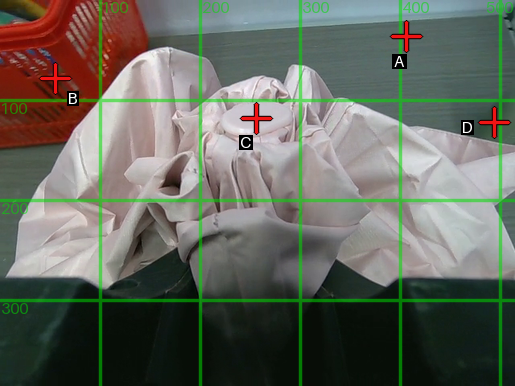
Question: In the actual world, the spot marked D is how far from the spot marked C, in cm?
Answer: 45.2

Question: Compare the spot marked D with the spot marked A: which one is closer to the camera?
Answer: spot marked D

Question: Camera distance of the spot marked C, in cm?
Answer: 11.0

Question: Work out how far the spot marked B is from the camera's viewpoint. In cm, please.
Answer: 40.6

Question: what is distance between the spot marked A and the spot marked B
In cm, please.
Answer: 59.0

